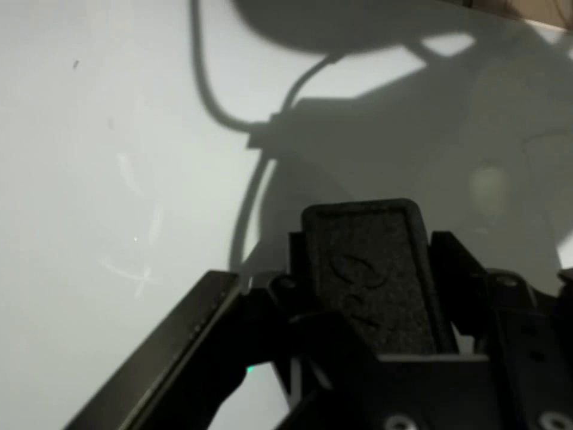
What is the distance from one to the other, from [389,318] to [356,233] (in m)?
0.04

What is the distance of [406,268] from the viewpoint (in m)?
0.15

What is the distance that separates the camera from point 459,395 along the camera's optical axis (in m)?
0.09

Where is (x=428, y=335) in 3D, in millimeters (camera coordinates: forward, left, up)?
(140, -46, -39)

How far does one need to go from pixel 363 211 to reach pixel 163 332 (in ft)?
0.31

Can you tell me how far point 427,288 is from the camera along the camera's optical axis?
14.8 cm

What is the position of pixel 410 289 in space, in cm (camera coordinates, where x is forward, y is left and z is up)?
(15.0, -4.3, -2.6)

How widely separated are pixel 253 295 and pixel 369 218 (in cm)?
6.5

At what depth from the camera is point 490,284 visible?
123 mm

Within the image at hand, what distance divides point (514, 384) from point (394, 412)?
0.02m

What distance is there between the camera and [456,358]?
96 millimetres

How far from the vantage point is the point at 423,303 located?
14.6 centimetres

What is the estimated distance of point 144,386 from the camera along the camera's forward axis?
8.5cm

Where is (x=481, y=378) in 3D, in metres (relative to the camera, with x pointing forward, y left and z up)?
(0.090, -0.040, -0.034)

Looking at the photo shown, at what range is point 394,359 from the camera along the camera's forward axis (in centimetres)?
9.6

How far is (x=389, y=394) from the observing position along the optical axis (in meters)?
0.07
